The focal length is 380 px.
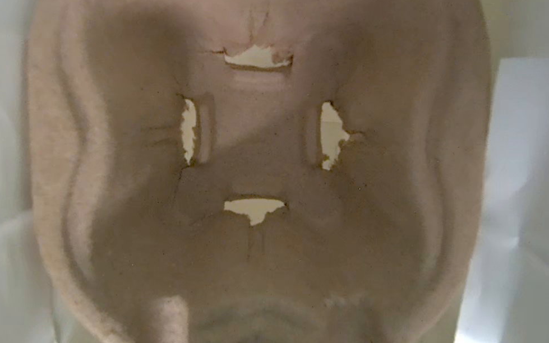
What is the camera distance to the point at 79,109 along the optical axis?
92 mm

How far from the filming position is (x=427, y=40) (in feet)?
0.33

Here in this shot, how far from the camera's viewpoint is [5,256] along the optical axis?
103 millimetres

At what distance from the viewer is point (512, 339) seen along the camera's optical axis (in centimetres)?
18.5

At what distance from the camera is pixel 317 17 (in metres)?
0.11

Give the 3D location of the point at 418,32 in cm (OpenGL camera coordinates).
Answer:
(3.8, 3.5, -10.1)

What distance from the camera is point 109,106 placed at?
96mm

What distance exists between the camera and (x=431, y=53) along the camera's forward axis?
3.92 inches

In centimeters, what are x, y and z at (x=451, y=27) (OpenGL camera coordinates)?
(4.5, 3.5, -9.7)

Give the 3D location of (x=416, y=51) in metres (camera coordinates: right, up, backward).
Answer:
(0.037, 0.030, -0.102)

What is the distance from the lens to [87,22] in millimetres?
90

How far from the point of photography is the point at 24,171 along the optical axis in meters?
0.10
